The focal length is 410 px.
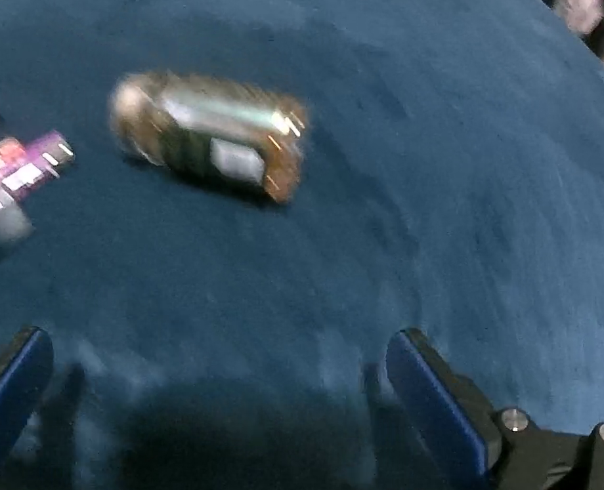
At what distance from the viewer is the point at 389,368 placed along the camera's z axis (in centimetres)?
12.0

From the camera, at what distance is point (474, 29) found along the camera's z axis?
319 mm

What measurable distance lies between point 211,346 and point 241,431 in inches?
1.27

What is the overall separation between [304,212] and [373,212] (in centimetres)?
3.2

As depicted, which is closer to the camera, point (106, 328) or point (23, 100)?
point (106, 328)

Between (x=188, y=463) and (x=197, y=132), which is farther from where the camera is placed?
(x=197, y=132)

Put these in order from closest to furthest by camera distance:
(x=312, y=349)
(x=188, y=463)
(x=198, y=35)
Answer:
1. (x=188, y=463)
2. (x=312, y=349)
3. (x=198, y=35)

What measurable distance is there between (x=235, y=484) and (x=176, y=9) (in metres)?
0.303

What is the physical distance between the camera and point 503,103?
9.84 inches

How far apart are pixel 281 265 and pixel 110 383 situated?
7.8 cm

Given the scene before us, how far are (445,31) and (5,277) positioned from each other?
36.3 centimetres

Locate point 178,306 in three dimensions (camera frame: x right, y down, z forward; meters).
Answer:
(-0.045, 0.023, 0.141)

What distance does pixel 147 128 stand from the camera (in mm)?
147

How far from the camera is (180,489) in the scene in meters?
0.108

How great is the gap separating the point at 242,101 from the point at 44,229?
101 millimetres

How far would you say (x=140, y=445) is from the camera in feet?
0.371

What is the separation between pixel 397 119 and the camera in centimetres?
21.7

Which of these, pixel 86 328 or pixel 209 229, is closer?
pixel 86 328

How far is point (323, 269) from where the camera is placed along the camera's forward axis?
0.159 m

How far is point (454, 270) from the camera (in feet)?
0.553

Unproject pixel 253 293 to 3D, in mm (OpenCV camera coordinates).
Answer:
(-18, 18, 149)

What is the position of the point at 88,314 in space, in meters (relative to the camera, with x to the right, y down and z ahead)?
(-0.078, 0.027, 0.133)

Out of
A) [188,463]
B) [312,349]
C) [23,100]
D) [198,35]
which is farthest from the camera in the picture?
[198,35]
